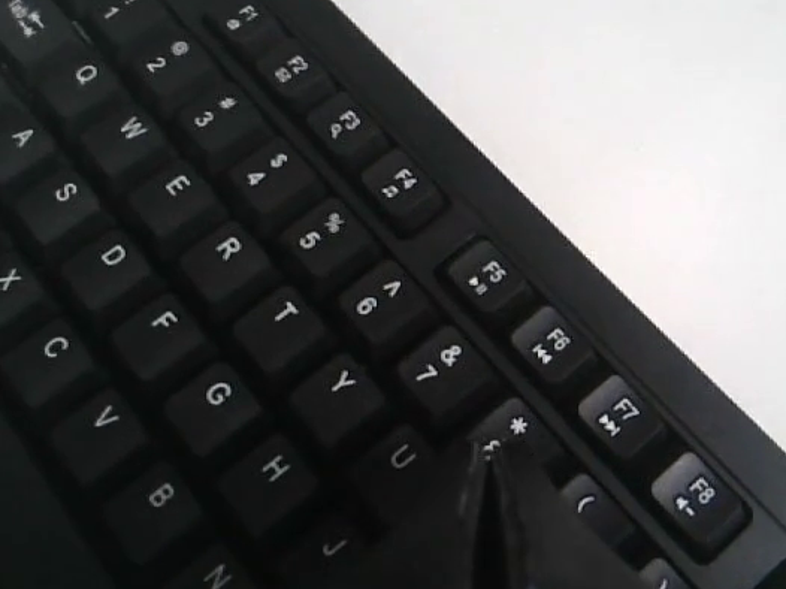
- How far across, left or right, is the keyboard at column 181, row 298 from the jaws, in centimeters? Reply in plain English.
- Relative to the jaws, the side-to-side position of the keyboard at column 181, row 298 is 6.1 cm to the left.
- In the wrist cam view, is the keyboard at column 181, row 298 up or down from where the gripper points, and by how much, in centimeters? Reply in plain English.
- To bring the jaws onto the keyboard at column 181, row 298 vertically in the wrist view, the gripper should travel 2.6 cm up.
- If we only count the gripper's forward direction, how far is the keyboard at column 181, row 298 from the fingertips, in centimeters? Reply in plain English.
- The keyboard at column 181, row 298 lies ahead of the gripper tips, along the gripper axis, by 4.3 cm.
